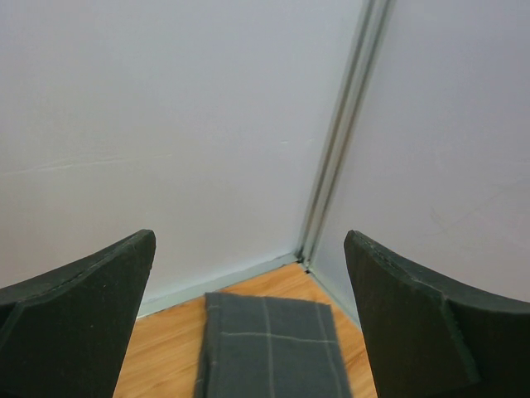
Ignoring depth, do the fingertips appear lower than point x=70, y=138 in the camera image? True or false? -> True.
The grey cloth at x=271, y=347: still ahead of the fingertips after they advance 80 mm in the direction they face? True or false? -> False
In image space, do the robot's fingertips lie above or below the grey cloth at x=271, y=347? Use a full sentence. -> The robot's fingertips appear above the grey cloth at x=271, y=347 in the shot.
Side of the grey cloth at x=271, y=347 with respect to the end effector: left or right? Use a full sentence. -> From the hand's current position, the grey cloth at x=271, y=347 is to the right.
